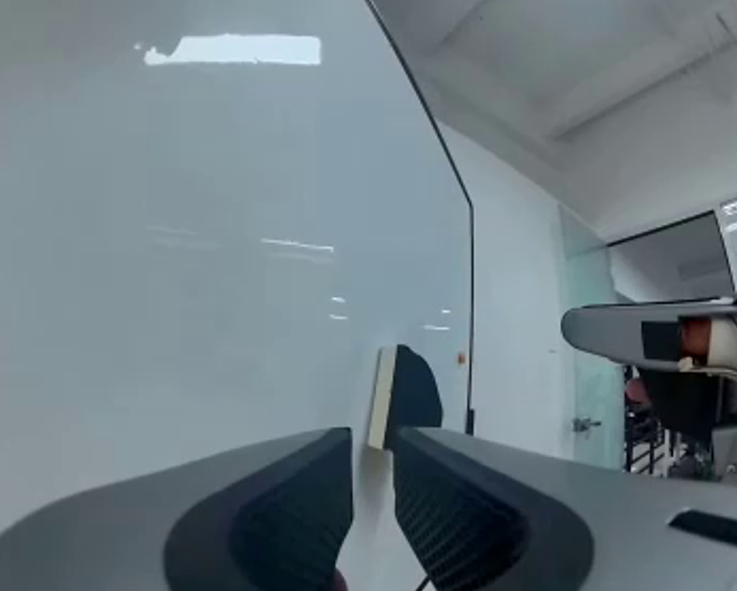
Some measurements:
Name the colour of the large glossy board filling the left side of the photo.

The large glossy board is white.

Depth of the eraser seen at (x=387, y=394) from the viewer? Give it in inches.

13.5 inches.

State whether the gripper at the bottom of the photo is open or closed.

Slightly open

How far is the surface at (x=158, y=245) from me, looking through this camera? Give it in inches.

6.1 inches.

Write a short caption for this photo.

Robot gripper near a whiteboard eraser

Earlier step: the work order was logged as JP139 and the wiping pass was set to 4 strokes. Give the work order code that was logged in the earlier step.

The work order was logged as JP139.

